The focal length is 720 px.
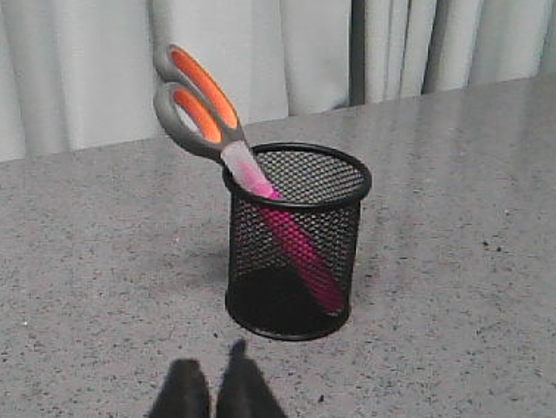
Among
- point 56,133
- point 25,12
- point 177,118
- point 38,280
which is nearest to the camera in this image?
point 177,118

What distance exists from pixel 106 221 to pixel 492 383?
30.7 centimetres

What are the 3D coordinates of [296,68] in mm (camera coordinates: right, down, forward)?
(20, -154, 801)

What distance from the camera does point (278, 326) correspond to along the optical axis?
1.469ft

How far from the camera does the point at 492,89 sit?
0.899 m

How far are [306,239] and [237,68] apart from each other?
1.165ft

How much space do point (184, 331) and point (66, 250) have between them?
134mm

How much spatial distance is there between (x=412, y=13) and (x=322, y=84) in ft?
0.412

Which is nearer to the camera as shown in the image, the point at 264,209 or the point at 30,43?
the point at 264,209

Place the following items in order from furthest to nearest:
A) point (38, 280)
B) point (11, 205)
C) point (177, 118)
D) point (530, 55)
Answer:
point (530, 55)
point (11, 205)
point (38, 280)
point (177, 118)

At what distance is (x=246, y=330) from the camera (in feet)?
1.491

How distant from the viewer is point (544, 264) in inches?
21.40

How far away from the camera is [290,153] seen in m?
0.463

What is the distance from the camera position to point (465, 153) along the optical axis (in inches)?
28.29

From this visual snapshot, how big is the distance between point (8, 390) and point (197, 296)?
138mm

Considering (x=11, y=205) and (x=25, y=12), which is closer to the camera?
(x=11, y=205)

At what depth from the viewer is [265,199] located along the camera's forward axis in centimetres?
40.5

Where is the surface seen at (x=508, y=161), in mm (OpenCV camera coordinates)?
(215, -45, 708)

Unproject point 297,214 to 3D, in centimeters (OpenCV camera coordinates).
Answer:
(1.1, 0.3, 40.6)

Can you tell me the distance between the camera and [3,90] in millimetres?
620

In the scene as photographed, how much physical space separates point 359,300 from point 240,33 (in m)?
0.332

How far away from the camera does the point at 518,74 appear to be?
96.0 cm
